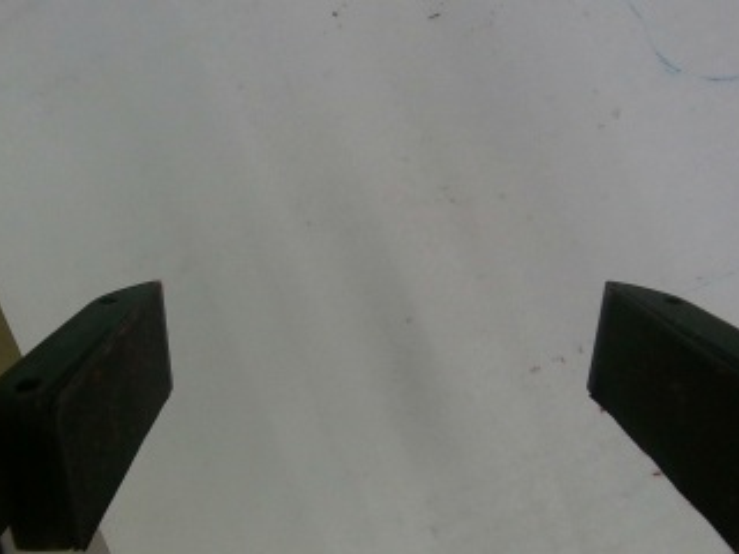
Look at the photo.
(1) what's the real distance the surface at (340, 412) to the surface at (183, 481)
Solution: about 8cm
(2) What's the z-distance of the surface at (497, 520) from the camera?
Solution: about 22cm
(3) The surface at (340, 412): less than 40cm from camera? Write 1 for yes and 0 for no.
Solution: 1
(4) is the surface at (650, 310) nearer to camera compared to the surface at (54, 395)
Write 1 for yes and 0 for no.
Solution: 0
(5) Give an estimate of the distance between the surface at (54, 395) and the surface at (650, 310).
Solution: about 9cm
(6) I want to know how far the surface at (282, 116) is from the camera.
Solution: about 21cm
